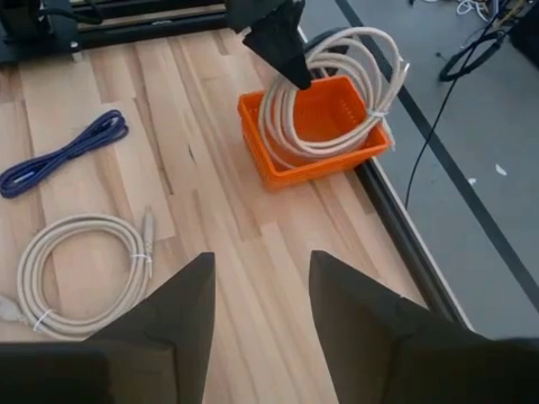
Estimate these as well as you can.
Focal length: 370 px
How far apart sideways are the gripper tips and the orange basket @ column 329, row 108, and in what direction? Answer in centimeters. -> 12.2 centimeters to the right, more or less.
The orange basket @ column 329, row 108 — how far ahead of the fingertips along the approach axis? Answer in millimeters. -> Approx. 415 millimeters.
